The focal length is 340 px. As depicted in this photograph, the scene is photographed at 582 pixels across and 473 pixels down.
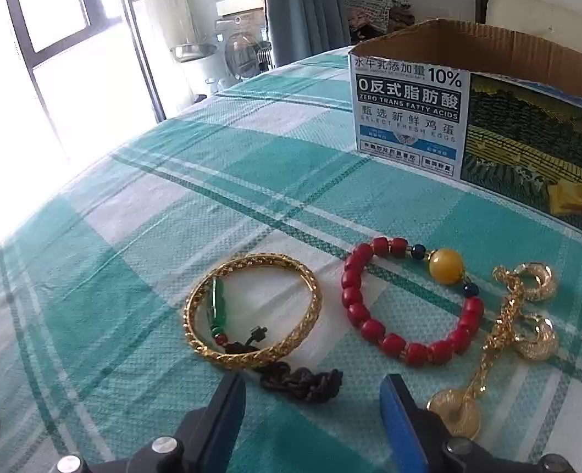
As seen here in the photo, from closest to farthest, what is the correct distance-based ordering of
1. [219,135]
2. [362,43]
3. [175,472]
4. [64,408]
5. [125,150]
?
[175,472]
[64,408]
[362,43]
[219,135]
[125,150]

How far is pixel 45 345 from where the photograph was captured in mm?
159

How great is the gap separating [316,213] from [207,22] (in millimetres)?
2984

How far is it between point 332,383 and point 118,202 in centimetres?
24.0

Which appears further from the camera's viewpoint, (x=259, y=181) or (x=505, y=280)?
(x=259, y=181)

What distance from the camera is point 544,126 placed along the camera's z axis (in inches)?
5.69

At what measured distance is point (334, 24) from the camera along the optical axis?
1.577 metres

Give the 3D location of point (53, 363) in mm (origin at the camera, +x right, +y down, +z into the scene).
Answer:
(-138, 65, 148)

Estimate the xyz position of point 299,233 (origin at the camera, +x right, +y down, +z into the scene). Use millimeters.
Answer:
(5, -2, 192)

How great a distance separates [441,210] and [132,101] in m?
2.806

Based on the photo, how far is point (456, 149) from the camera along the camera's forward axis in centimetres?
19.8

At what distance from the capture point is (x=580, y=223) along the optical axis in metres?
0.156

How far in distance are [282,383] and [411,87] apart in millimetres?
187

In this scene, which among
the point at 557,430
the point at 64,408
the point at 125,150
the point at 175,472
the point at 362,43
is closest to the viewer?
the point at 175,472

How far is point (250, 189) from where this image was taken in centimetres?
23.7

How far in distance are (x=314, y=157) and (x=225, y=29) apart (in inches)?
103.89

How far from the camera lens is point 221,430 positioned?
0.080 meters

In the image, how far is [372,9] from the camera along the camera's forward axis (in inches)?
70.41

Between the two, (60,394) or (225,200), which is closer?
(60,394)

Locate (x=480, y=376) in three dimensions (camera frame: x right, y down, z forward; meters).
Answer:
(0.074, 0.052, 0.108)

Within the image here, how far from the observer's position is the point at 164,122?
0.410m

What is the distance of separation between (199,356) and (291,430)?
0.178 ft

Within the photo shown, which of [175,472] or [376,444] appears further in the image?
[376,444]
